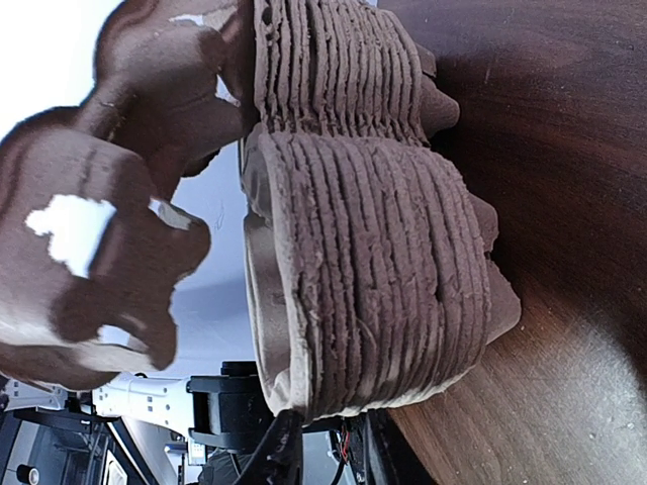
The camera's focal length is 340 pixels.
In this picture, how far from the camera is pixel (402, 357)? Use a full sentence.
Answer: In camera coordinates, pixel (402, 357) has a depth of 9.0cm.
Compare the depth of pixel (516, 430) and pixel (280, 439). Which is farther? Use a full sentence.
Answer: Comparing pixel (516, 430) with pixel (280, 439), the object at greater depth is pixel (516, 430).
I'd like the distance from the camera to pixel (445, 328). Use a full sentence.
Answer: From the lens, pixel (445, 328) is about 9.3cm away.
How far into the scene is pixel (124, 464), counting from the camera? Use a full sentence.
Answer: The estimated depth of pixel (124, 464) from the camera is 375.5cm.
